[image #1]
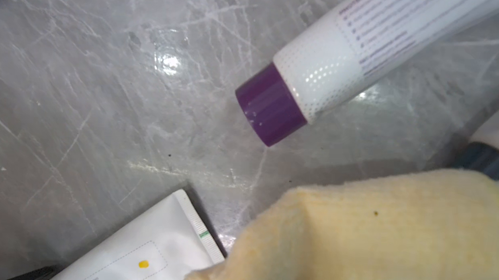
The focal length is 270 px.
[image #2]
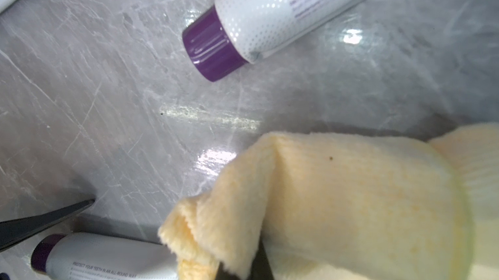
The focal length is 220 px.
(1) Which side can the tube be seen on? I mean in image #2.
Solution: left
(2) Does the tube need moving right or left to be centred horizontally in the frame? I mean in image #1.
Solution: right
